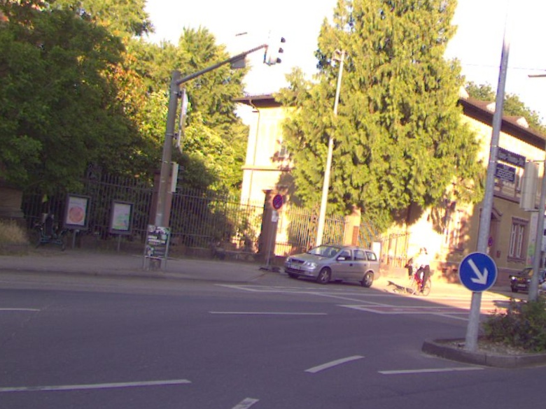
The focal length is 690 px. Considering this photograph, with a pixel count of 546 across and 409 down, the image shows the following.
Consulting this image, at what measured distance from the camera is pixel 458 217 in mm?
41307

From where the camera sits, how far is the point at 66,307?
36.2ft

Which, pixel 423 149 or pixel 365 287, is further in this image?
pixel 423 149

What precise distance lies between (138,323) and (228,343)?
158 centimetres

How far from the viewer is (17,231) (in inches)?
783

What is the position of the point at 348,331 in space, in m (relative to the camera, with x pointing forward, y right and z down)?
(11.90, 1.35, 2.13)

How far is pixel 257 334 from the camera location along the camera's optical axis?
10420 millimetres

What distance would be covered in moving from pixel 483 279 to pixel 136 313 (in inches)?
214

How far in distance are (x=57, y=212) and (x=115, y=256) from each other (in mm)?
4310

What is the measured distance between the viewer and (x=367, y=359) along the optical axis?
9.09m

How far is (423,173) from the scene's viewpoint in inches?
1269

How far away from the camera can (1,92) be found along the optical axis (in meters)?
17.9

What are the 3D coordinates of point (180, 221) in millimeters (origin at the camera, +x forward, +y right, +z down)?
(29269, -3751, 732)

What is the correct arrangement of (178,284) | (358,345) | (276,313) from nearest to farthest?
(358,345)
(276,313)
(178,284)

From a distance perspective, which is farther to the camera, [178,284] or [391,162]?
[391,162]

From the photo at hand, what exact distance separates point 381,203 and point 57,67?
63.8 feet

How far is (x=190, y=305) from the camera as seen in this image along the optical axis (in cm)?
1323

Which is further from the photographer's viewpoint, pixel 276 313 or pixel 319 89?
pixel 319 89

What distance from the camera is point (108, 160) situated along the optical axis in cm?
2689

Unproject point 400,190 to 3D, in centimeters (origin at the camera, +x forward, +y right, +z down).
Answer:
(3441, 652, -67)

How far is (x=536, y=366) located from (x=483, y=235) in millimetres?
36013

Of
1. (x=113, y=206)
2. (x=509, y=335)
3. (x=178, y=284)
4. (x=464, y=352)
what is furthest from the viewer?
(x=113, y=206)

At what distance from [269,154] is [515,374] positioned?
127ft
